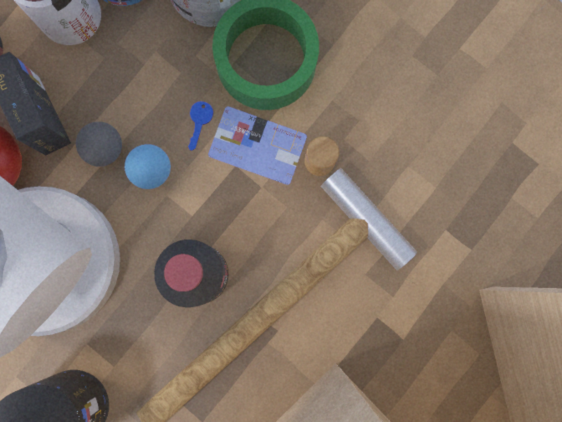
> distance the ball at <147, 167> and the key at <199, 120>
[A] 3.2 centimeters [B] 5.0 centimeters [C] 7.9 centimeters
C
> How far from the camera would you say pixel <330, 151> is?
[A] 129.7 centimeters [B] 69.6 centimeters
B
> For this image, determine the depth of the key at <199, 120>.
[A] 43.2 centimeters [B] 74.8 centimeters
B
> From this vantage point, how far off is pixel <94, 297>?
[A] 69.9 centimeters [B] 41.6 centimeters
A
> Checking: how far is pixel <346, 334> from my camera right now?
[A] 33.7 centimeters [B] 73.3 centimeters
B
